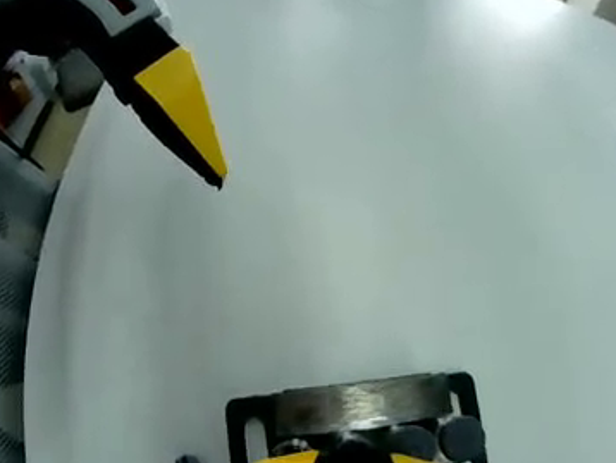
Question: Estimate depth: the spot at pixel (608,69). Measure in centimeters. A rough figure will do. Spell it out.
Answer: forty centimetres

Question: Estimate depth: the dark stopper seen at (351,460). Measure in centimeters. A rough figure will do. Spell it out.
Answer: eleven centimetres

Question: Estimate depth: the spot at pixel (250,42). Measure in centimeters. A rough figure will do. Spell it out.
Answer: thirty-six centimetres

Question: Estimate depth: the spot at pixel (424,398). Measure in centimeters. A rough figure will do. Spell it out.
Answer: fourteen centimetres

